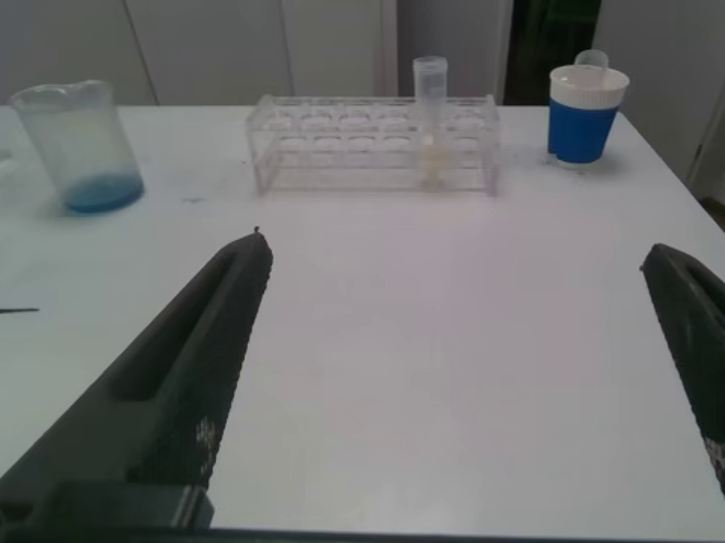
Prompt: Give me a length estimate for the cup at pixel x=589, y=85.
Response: 114 millimeters

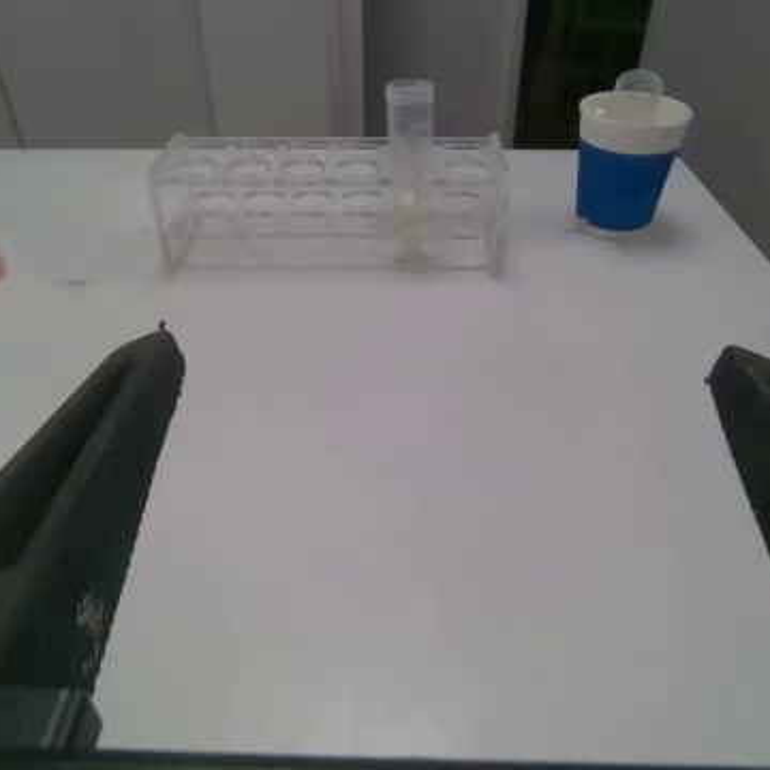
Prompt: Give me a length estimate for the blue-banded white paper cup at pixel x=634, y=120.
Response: 115 millimeters

